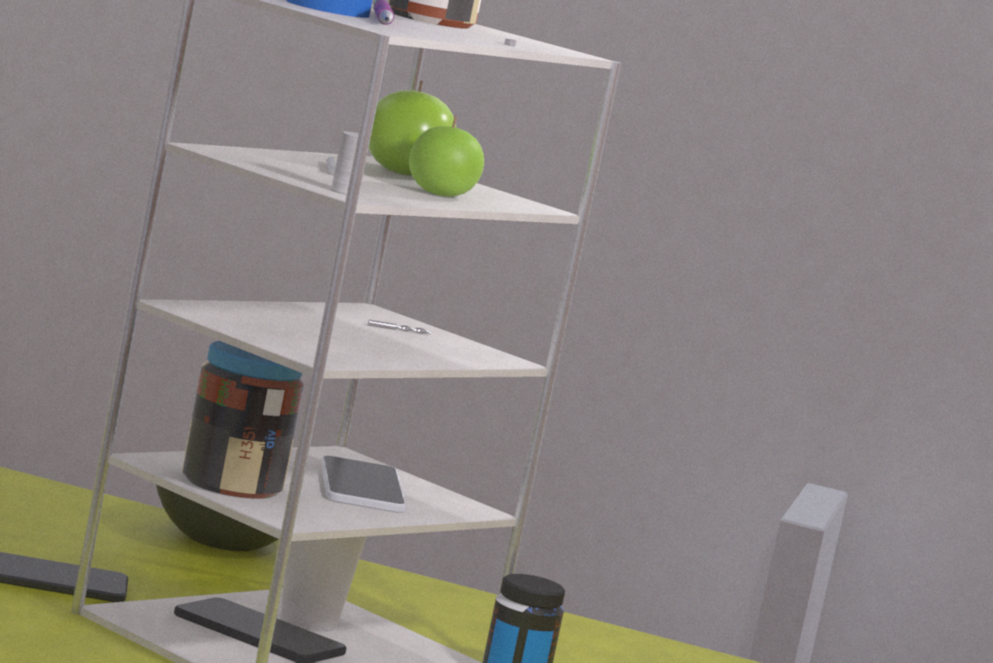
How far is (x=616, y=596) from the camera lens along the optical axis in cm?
593.6

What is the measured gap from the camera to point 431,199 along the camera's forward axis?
8.378ft

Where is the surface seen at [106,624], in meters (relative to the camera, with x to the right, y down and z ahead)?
(-0.338, 0.254, 2.617)

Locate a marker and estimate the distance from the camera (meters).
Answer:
(383, 12), 2.500 meters

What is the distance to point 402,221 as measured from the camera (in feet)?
19.82

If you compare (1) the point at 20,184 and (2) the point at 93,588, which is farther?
(1) the point at 20,184

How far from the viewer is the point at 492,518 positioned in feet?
8.76

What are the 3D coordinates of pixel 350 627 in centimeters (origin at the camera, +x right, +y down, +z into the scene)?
(-13.3, 26.9, 274.7)

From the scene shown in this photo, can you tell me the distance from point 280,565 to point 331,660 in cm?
19.2

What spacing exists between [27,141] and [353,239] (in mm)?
776

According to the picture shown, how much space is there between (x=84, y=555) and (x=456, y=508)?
0.33 m

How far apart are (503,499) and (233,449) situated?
11.414 ft

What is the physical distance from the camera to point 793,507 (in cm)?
539.6

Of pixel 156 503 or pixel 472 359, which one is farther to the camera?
pixel 156 503

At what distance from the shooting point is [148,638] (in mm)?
2588

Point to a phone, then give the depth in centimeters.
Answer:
[362, 484], 266.6 centimeters

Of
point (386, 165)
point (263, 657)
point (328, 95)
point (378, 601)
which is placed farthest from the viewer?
point (328, 95)

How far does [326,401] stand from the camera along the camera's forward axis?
20.138 feet

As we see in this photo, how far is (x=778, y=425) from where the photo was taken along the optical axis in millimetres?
5782
